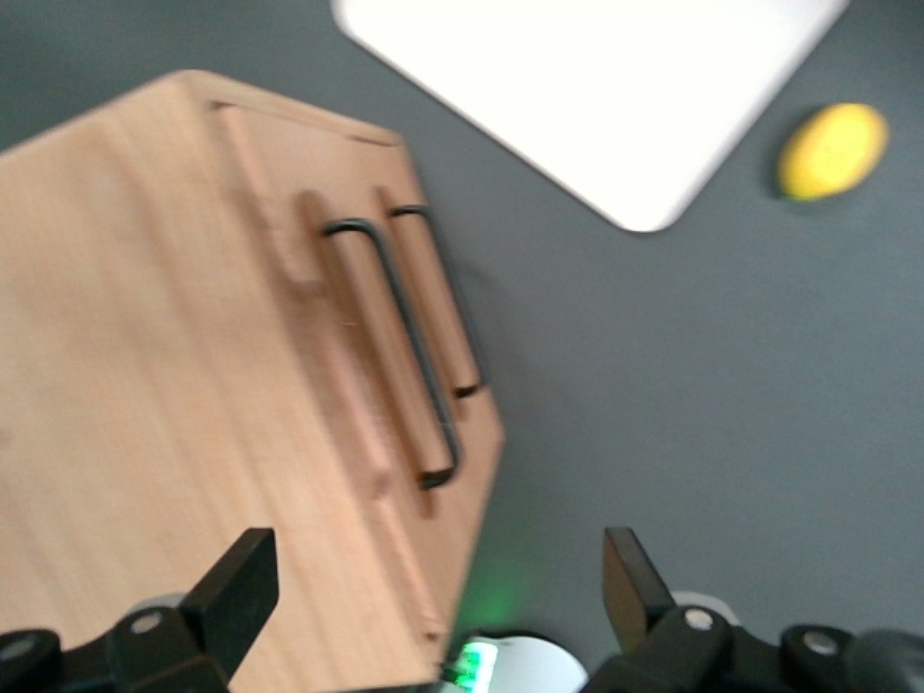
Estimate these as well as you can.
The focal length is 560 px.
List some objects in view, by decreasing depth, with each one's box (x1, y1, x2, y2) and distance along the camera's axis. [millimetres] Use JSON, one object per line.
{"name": "white board", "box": [334, 0, 849, 231], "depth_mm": 505}
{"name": "yellow lemon", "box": [778, 103, 888, 201], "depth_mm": 455}
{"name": "wooden cabinet", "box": [0, 72, 502, 693], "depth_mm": 263}

